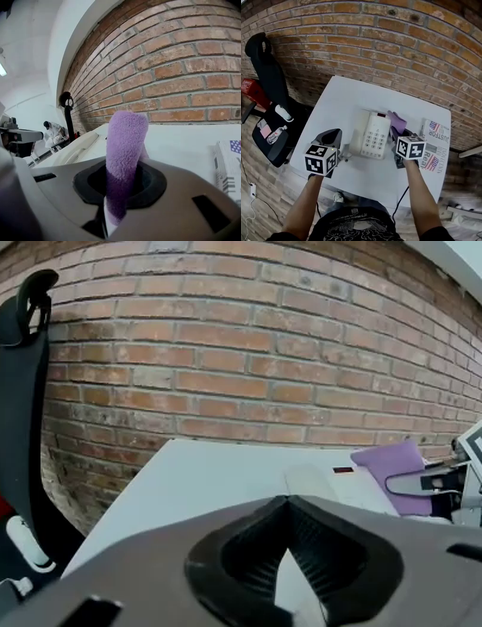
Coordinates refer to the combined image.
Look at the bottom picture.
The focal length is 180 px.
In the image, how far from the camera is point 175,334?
40.2 cm

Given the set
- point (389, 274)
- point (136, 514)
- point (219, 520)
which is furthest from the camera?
point (389, 274)

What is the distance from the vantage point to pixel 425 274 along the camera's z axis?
247 millimetres

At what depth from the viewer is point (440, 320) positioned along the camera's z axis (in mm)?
303

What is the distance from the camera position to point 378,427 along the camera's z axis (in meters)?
0.469

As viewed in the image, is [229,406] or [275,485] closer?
[275,485]

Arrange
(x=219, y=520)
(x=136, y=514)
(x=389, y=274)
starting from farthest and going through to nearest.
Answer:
(x=389, y=274)
(x=136, y=514)
(x=219, y=520)

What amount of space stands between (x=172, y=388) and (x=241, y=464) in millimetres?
258

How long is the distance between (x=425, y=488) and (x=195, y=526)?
0.267 metres

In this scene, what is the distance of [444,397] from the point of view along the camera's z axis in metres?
0.411

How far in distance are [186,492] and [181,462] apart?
3.85 inches

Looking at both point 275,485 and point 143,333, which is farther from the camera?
point 143,333

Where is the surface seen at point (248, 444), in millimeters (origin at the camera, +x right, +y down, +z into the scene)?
(19, 28, 502)

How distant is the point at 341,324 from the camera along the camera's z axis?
0.364 metres

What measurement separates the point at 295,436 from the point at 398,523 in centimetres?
44.2

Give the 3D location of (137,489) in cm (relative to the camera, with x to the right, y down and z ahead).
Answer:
(-18.3, 9.9, 30.8)

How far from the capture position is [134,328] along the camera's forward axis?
0.399m

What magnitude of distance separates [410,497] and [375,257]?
62.5 cm

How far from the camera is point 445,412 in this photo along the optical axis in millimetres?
432

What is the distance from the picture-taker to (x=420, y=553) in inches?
1.46

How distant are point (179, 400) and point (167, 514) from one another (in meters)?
0.288

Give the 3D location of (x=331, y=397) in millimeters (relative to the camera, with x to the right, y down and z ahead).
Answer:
(245, -97, 442)

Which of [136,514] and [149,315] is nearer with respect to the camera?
[136,514]
